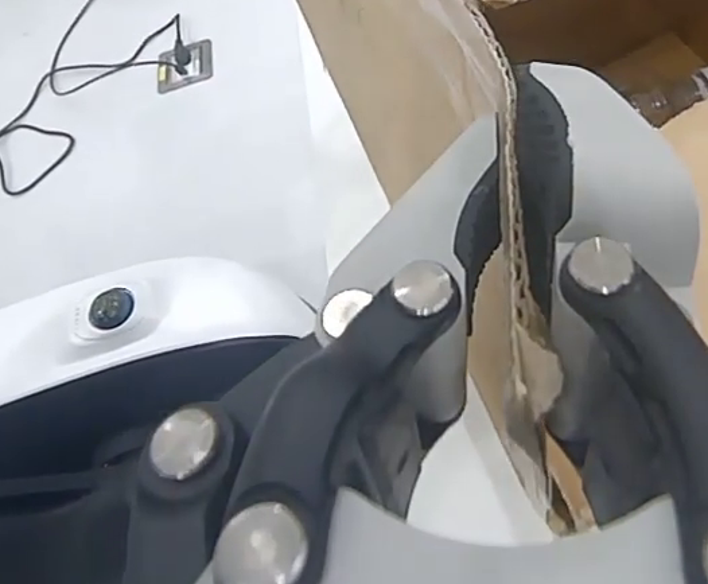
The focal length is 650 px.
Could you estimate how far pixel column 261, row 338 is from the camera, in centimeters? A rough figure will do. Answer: 79
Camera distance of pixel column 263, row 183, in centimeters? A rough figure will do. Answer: 124
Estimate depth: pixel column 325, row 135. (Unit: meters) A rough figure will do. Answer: 0.48
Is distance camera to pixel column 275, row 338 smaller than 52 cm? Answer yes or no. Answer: No
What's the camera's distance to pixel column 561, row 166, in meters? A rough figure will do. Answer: 0.09
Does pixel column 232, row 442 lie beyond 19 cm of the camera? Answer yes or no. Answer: No
